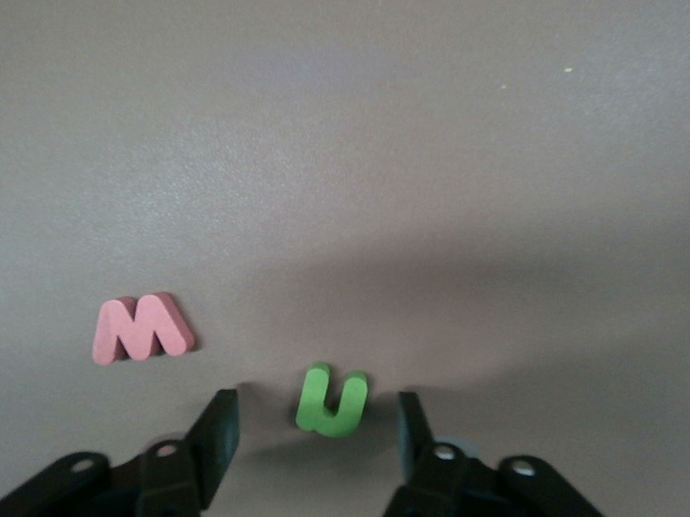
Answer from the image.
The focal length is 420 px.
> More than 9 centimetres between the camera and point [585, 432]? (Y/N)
Y
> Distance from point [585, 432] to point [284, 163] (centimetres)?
about 15.3 centimetres
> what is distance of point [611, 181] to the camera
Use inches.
about 5.9 inches
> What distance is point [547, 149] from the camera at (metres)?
about 0.151 metres
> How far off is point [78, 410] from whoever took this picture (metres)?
about 0.163 metres
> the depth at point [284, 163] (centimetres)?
about 15.5 centimetres
